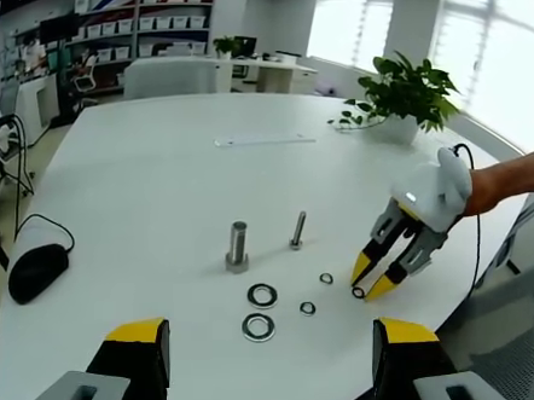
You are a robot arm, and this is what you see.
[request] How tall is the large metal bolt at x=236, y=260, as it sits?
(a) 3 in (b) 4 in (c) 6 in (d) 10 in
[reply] a
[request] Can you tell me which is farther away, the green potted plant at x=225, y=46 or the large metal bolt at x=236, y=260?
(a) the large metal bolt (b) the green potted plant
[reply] b
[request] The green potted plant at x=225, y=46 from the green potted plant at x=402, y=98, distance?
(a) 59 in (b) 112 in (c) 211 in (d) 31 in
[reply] b
